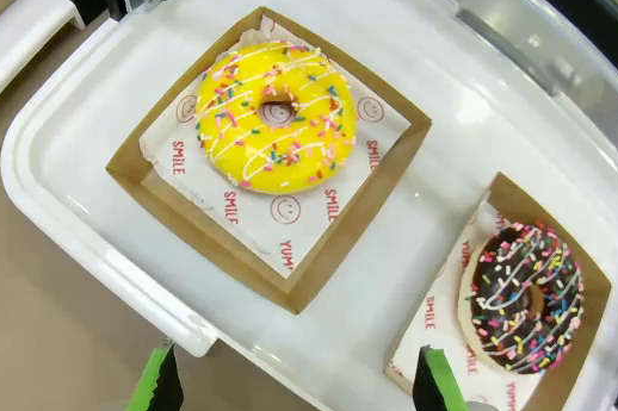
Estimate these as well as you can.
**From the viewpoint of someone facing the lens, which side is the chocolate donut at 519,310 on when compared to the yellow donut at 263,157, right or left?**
left

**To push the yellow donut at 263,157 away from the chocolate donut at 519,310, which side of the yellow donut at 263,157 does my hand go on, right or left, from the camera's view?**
right

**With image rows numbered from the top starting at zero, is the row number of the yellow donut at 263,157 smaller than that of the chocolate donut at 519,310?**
yes

